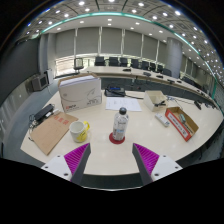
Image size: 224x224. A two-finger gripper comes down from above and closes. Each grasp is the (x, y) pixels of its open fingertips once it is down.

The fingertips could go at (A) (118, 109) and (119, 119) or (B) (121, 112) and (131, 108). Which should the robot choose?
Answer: A

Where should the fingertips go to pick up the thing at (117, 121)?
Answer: [[116, 109], [129, 118]]

